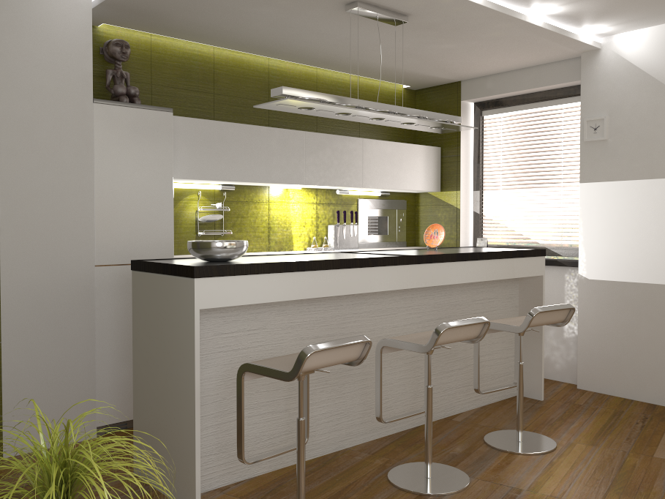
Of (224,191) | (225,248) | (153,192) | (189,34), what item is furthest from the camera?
(224,191)

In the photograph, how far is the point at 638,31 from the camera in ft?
15.7

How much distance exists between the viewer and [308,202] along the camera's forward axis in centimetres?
567

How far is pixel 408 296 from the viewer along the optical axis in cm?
416

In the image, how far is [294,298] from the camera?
328 centimetres

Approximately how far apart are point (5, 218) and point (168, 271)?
3.98 ft

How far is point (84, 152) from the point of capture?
153 inches

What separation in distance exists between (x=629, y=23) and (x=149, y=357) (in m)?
3.98

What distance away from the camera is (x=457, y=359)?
452 cm

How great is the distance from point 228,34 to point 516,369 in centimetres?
302

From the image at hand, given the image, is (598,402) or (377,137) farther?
(377,137)

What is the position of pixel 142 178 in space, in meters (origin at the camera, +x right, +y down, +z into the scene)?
(-1.22, -0.46, 4.14)

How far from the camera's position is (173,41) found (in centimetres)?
476

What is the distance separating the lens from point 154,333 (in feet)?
10.5

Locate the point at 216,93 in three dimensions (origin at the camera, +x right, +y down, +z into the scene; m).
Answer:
(-0.90, -1.22, 5.02)

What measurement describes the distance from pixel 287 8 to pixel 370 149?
1.87 meters

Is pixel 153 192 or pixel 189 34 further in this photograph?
pixel 189 34

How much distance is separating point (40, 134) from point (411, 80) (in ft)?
11.6

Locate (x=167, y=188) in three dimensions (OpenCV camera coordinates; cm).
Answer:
(-109, -40, 426)

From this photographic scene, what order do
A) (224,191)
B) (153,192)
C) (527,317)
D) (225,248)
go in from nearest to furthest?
(225,248)
(527,317)
(153,192)
(224,191)

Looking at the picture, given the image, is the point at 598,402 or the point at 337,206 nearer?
the point at 598,402

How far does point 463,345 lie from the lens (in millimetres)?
4556

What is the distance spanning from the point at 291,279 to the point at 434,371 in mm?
1551
